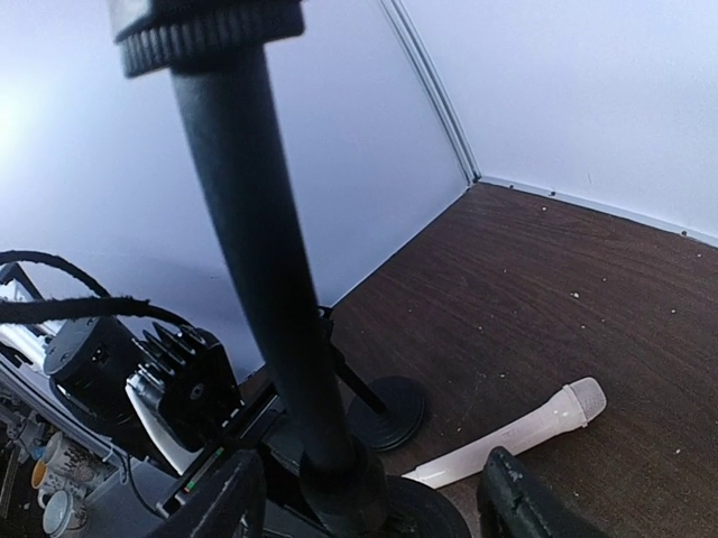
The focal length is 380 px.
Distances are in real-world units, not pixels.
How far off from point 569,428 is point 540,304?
0.649 feet

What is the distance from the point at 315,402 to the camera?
0.220 feet

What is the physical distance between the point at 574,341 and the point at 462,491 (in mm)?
223

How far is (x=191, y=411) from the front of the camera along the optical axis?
126mm

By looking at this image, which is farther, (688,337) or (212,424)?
(688,337)

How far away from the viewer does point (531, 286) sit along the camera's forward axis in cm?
51.3

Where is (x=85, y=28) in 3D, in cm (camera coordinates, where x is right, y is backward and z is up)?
(-43.5, -40.0, 37.1)

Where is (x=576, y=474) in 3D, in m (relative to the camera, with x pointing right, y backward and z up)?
(0.212, -0.301, -0.208)

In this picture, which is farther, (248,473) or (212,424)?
(212,424)

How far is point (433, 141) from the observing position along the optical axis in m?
0.779

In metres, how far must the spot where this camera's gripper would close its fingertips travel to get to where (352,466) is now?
0.011

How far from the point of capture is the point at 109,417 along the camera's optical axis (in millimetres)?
176

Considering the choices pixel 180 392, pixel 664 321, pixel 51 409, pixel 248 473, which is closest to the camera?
pixel 248 473

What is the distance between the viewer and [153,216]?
55.8cm

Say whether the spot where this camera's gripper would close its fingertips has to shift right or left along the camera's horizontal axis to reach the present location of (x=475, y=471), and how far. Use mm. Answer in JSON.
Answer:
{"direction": "right", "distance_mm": 115}

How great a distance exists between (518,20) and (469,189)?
1.261 ft

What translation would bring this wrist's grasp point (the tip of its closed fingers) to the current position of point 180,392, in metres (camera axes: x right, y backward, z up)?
(-0.066, -0.025, 0.010)

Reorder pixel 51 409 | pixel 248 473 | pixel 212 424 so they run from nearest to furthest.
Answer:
pixel 248 473 → pixel 212 424 → pixel 51 409

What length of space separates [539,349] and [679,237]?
0.919 feet

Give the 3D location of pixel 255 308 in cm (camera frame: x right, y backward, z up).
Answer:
(-1.6, -5.4, -0.6)

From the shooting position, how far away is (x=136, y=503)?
53.2 centimetres

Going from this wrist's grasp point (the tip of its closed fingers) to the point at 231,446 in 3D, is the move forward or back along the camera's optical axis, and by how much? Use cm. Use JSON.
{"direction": "forward", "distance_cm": 6.1}

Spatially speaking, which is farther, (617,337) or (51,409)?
(51,409)

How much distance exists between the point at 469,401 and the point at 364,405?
141 mm

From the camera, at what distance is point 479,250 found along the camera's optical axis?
0.627 m

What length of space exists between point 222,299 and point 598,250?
24.96 inches

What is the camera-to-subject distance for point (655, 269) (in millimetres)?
412
